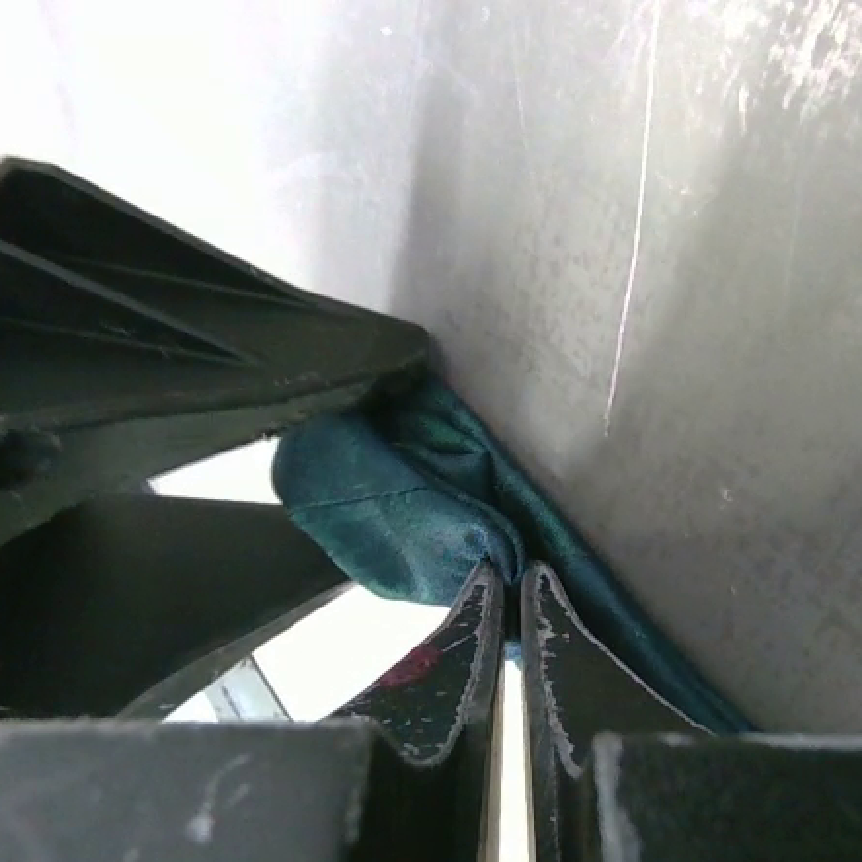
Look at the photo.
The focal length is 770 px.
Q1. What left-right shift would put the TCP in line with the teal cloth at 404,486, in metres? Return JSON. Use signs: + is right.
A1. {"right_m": -0.021}

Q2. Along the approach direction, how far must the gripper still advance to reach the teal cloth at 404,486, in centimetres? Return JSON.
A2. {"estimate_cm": 1.0}

